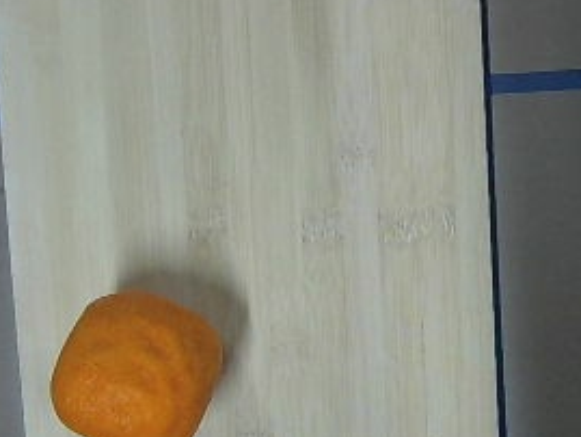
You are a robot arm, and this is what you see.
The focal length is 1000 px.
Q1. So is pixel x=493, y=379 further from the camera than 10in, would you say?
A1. yes

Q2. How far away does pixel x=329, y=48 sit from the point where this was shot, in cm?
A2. 49.1

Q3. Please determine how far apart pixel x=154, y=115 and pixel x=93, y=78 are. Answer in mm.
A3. 35

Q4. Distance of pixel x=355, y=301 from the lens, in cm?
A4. 50.6

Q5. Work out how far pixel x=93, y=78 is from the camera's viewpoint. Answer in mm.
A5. 511

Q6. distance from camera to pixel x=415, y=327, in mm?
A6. 504

